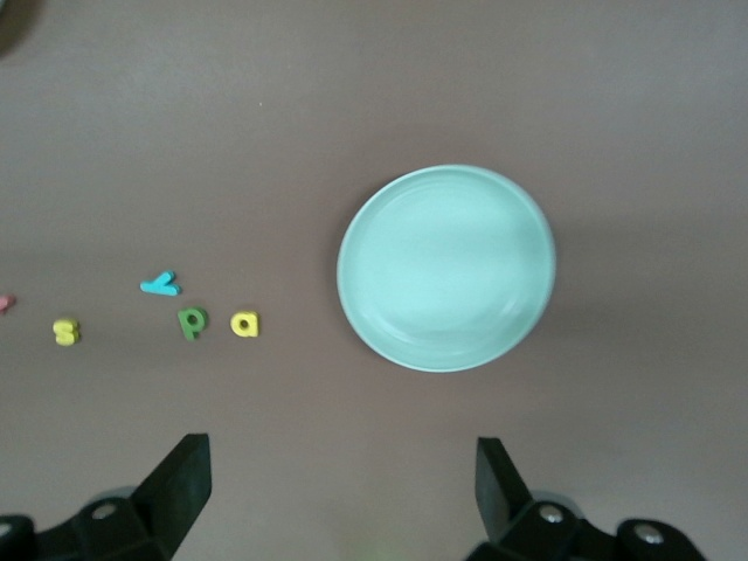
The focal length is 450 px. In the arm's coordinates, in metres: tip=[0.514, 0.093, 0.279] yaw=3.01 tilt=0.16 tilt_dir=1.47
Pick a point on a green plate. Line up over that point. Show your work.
Green plate: pixel (447, 269)
Where the gripper would land: (360, 266)
Error right in the image ≈ 0.082 m
Error up in the image ≈ -0.005 m
Image right, in the arm's axes = (cos(yaw), sin(yaw)) = (cos(3.01), sin(3.01)) = (-0.991, 0.131)
Image up, in the arm's axes = (-sin(yaw), cos(yaw)) = (-0.131, -0.991)
Move = error right × image right + error up × image up = 0.082 × (-0.991, 0.131) + (-0.005) × (-0.131, -0.991) = (-0.081, 0.016) m
Goal = tip + move = (0.514, 0.093) + (-0.081, 0.016) = (0.433, 0.109) m
Distance to move = √((-0.081)² + 0.016²) = 0.083 m
Lined up before the move (within 0.02 m)? 0.083 ≥ 0.02, so no
